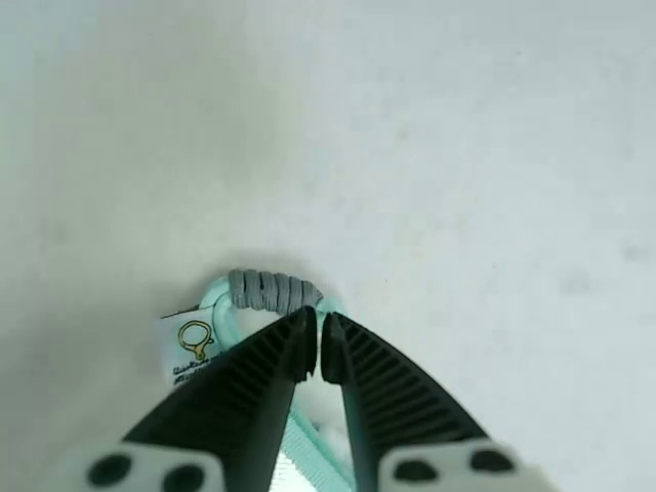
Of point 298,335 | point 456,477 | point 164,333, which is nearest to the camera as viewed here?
point 456,477

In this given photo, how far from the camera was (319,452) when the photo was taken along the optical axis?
0.186m

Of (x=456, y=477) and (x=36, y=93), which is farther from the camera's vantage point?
(x=36, y=93)

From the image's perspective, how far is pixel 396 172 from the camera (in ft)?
0.694

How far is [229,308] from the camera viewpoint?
187 mm

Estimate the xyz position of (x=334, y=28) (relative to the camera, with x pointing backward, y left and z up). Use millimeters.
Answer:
(-203, 2, 96)

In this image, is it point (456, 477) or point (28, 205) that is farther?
point (28, 205)

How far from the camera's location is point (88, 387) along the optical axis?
0.197m

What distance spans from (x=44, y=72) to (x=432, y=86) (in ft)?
0.538

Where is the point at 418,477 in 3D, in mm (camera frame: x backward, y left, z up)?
(-73, -12, -36)

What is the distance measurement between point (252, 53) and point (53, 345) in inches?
5.89

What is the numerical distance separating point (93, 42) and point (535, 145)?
0.199 meters

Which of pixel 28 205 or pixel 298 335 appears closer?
pixel 298 335

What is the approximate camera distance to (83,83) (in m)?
0.191

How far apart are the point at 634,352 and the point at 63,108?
0.288 meters

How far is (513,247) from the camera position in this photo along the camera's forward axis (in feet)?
0.726

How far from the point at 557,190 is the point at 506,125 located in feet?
0.131

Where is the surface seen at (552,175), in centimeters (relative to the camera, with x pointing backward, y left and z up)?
(-22.2, -10.2, 3.4)

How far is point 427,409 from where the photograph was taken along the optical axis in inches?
3.60

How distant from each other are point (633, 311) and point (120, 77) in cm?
26.2

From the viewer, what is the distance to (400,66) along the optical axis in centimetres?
20.9

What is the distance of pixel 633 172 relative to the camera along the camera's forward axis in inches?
8.97

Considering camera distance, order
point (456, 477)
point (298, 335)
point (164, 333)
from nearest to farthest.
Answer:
point (456, 477) → point (298, 335) → point (164, 333)
